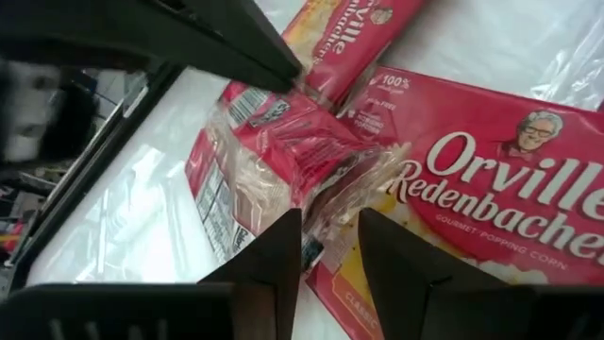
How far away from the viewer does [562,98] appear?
10.1 cm

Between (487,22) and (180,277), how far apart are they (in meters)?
0.224

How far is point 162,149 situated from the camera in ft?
1.015

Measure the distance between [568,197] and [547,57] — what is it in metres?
0.062

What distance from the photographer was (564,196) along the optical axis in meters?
0.081

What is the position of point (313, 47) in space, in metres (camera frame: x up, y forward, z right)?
(0.077, 0.187, 0.006)

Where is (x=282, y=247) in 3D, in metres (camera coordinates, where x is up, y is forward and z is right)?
(-0.018, 0.074, -0.005)

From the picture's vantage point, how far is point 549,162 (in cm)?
8.6

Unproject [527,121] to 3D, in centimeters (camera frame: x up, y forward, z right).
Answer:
(1.6, 9.4, 6.9)

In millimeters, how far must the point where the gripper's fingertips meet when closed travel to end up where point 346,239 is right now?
15

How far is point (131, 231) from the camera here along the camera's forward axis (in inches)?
10.95

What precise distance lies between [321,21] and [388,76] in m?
0.079

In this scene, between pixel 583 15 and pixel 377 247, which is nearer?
pixel 377 247

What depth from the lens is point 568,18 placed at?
11.4 cm

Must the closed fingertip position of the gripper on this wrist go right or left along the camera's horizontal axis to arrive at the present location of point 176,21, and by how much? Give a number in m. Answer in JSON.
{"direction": "left", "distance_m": 0.044}

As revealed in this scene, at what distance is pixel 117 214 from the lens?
1.033ft

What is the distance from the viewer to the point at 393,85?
13.5 cm

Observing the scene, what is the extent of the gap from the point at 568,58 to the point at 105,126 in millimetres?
518

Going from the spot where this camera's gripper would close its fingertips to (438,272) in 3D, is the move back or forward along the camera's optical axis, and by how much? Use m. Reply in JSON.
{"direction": "back", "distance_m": 0.048}

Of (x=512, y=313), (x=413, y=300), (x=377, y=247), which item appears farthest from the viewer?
(x=377, y=247)

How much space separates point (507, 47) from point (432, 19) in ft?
0.145

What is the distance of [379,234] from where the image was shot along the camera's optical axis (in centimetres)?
8.4

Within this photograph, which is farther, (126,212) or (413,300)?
(126,212)

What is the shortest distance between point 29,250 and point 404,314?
0.564 meters

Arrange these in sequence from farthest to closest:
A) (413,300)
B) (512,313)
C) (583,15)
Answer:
1. (583,15)
2. (413,300)
3. (512,313)

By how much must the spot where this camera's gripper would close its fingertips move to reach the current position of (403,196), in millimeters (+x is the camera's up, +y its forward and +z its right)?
(10, 1, 26)

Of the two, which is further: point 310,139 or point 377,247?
point 310,139
